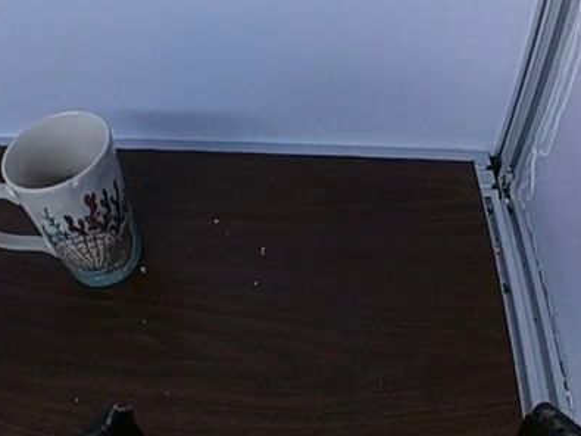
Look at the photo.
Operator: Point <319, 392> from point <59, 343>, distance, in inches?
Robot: 8.9
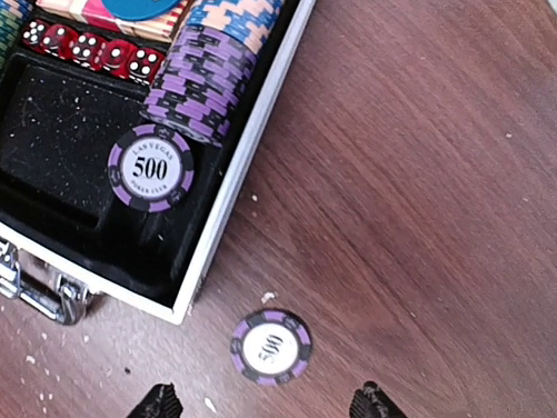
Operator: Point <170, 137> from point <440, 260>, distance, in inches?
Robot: 5.8
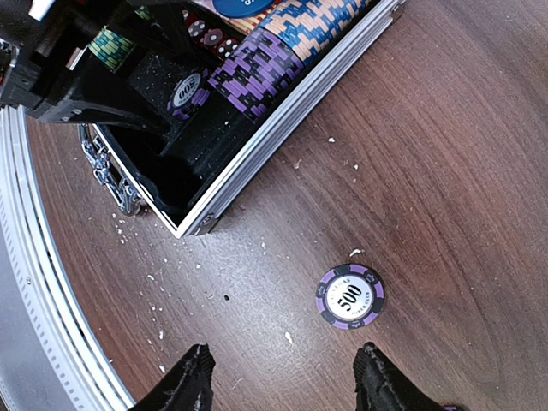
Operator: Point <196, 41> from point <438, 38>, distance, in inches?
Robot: 6.5
